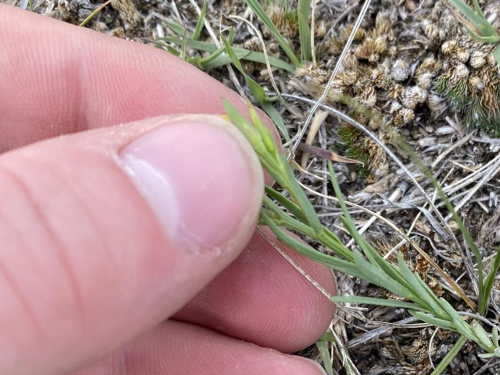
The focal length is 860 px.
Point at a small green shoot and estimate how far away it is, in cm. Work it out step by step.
Pixel: (341, 255)
Endpoints: (227, 110), (489, 357)
Span in pixels = √((489 − 227)² + (357 − 110)²) = 360 px
Real span ≈ 4.8 cm
Distance from the camera = focal length × real span ÷ span in pixels = 860 × 4.8 ÷ 360 = 11.5 cm
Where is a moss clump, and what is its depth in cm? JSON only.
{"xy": [477, 98], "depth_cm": 14.9}
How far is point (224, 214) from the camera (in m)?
0.11
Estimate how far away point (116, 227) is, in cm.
10.7
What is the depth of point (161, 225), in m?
0.11
